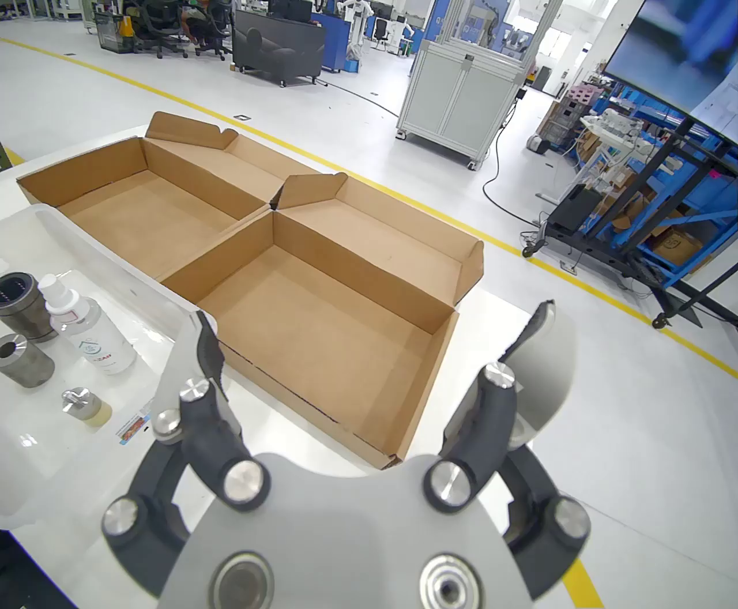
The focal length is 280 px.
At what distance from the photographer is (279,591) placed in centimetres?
4.2

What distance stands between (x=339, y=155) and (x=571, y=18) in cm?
534.5

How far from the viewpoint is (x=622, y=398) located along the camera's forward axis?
115.9cm

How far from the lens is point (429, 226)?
56.9 centimetres

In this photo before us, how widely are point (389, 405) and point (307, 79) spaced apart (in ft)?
14.786

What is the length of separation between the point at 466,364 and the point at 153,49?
16.724 ft

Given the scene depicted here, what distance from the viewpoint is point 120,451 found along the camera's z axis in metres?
0.254

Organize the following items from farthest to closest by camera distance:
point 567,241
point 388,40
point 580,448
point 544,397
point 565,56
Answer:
point 388,40, point 565,56, point 567,241, point 580,448, point 544,397

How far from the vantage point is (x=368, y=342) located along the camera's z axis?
39.4cm

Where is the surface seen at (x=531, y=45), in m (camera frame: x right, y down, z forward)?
(1.176, -1.706, 1.759)

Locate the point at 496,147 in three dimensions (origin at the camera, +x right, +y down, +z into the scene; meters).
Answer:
(1.579, -1.706, 3.167)

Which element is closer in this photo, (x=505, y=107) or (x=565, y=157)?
(x=505, y=107)

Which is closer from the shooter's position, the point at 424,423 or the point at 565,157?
the point at 424,423

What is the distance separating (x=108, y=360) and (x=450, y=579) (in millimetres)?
366

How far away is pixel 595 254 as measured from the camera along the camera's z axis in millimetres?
1737

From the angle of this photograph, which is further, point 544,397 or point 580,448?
point 580,448

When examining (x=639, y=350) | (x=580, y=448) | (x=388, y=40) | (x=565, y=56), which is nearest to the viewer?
(x=580, y=448)

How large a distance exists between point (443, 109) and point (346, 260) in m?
2.510

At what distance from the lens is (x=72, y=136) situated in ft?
5.101

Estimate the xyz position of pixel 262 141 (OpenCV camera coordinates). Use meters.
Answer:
(-0.753, -1.146, 2.053)

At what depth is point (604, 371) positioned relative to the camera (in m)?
1.245

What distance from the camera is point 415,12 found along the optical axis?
4.993 m

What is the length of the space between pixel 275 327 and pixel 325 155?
207.0cm
